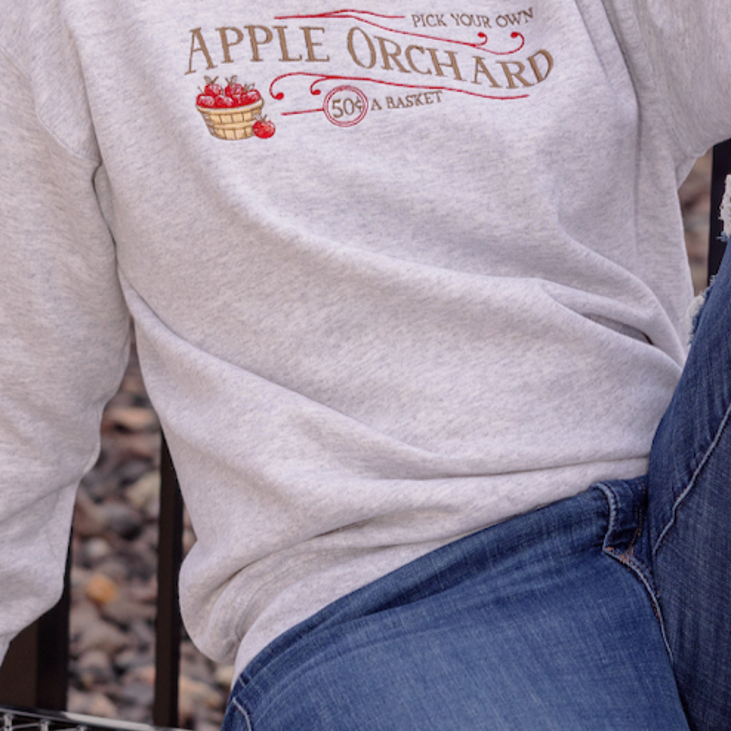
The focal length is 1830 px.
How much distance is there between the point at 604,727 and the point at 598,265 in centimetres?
44

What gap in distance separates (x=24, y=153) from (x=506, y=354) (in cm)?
47

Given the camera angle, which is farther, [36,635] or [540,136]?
[36,635]

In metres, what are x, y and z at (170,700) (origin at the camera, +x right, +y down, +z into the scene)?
(-0.21, 0.37, 2.08)

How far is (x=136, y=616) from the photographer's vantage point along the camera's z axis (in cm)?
356

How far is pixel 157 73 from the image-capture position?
5.25 feet

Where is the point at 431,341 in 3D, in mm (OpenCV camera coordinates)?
(57, -21, 1579)

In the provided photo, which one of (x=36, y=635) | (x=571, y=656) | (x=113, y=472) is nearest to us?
(x=571, y=656)

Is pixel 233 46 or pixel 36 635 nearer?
pixel 233 46

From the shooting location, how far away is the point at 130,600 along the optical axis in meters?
3.60

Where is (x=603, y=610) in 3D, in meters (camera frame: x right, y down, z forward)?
(0.19, 0.20, 1.49)

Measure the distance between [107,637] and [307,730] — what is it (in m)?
2.10

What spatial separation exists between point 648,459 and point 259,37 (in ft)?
1.66

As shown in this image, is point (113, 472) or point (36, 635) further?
point (113, 472)

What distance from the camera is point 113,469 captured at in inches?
159

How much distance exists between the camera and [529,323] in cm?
158

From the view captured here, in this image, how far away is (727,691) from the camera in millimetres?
1478

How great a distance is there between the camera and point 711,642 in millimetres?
1474

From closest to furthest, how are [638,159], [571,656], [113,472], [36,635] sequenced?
[571,656] < [638,159] < [36,635] < [113,472]

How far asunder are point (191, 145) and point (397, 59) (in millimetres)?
196

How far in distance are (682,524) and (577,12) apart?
1.59 ft

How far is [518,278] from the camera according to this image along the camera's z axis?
1.60m

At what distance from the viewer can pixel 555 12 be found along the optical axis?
5.37 ft
